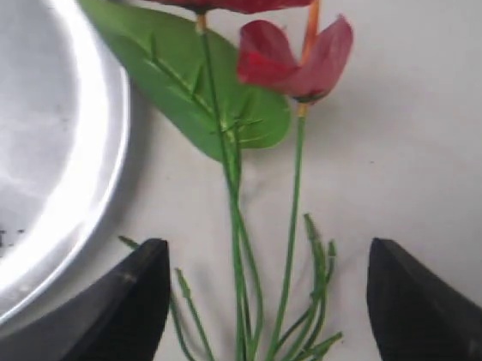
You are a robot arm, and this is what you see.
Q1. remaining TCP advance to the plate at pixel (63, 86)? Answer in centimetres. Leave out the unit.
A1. 11.7

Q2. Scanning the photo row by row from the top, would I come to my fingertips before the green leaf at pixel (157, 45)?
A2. no

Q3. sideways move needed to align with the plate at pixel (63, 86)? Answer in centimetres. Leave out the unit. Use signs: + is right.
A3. -10.5

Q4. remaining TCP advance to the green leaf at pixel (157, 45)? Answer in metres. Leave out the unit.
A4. 0.087

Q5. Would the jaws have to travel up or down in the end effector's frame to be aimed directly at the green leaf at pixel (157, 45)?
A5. up

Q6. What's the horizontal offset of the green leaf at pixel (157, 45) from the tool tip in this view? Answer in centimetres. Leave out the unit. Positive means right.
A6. -4.8

